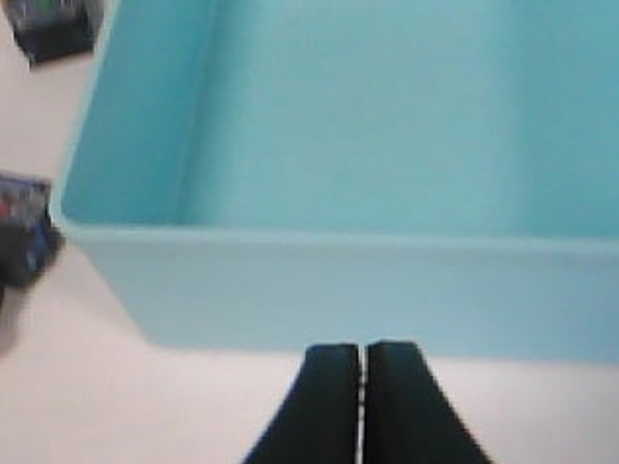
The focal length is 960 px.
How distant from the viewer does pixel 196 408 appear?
0.39m

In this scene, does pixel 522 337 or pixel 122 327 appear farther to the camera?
pixel 122 327

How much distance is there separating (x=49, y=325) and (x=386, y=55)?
7.97 inches

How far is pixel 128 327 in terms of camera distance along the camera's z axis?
406 millimetres

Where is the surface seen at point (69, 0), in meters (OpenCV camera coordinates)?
(-0.117, -0.113, 0.475)

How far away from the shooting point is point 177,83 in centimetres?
44.0

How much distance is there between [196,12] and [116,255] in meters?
0.19

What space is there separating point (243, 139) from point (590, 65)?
0.562 feet

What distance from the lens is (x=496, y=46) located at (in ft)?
1.55

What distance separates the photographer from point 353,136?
1.465 ft

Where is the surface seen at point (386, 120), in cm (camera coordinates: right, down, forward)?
(3.6, -5.3, 45.0)

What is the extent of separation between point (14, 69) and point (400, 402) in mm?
435

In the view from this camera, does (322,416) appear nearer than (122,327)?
Yes

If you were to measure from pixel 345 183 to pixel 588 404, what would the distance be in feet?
0.46

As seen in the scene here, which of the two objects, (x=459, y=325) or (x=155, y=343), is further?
(x=155, y=343)

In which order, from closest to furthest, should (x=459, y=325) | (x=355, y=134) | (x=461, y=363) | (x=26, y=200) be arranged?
(x=459, y=325)
(x=461, y=363)
(x=26, y=200)
(x=355, y=134)

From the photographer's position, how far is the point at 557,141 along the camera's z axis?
17.13 inches

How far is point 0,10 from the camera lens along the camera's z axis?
1.684 feet

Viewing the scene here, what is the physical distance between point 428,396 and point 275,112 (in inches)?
14.46

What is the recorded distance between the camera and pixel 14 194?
41.2 cm

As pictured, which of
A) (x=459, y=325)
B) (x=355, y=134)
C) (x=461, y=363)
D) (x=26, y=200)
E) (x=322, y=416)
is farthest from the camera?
(x=355, y=134)

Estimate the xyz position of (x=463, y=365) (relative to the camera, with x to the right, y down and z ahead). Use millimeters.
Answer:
(61, 53, 383)

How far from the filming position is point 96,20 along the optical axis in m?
0.51
